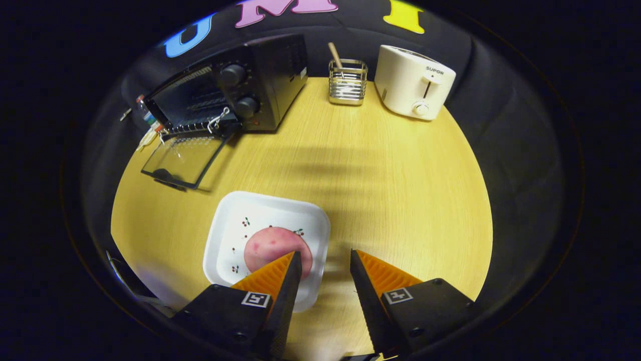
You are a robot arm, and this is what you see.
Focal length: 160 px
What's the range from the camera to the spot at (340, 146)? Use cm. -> roughly 25 centimetres
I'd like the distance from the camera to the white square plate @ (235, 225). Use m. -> roughly 0.20 metres
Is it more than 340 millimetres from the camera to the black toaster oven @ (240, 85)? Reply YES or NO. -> NO
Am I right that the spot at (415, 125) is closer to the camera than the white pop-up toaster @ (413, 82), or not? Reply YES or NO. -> NO
